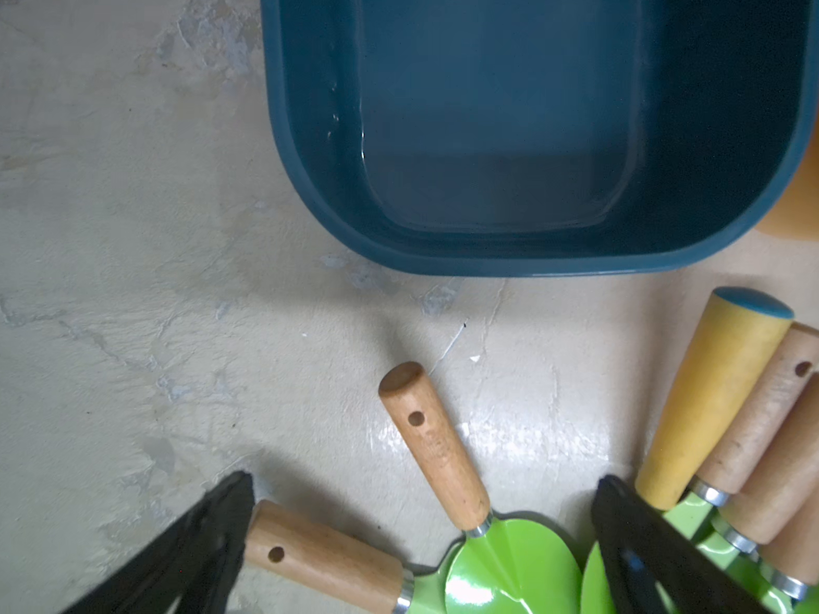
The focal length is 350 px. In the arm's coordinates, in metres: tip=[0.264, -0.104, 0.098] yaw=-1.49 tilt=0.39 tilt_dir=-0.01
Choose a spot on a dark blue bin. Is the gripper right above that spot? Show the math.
Dark blue bin: pixel (505, 133)
Where the gripper would land: (427, 410)
Gap right in the picture ~ 0.036 m
Gap up in the picture ~ 0.113 m
Picture right, in the arm's axes = (cos(yaw), sin(yaw)) = (cos(-1.49), sin(-1.49)) = (0.081, -0.997)
Picture up, in the arm's axes = (-sin(yaw), cos(yaw)) = (0.997, 0.081)
Move = gap right * picture right + gap up * picture up = 0.036 * (0.081, -0.997) + 0.113 * (0.997, 0.081) = (0.116, -0.027) m
Target = tip + move = (0.264, -0.104) + (0.116, -0.027) = (0.380, -0.131) m
Distance to move = sqrt(0.116**2 + (-0.027)**2) = 0.119 m
Lined up (within 0.02 m)? 0.119 >= 0.02, so no
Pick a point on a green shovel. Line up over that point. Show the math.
Green shovel: pixel (515, 571)
Where the gripper would land: (427, 410)
Gap right in the picture ~ 0.046 m
Gap up in the picture ~ -0.095 m
Picture right, in the arm's axes = (cos(yaw), sin(yaw)) = (cos(-1.49), sin(-1.49)) = (0.081, -0.997)
Picture up, in the arm's axes = (-sin(yaw), cos(yaw)) = (0.997, 0.081)
Move = gap right * picture right + gap up * picture up = 0.046 * (0.081, -0.997) + (-0.095) * (0.997, 0.081) = (-0.091, -0.054) m
Target = tip + move = (0.264, -0.104) + (-0.091, -0.054) = (0.173, -0.158) m
Distance to move = sqrt((-0.091)**2 + (-0.054)**2) = 0.106 m
Lined up already (within 0.02 m)? 0.106 >= 0.02, so no
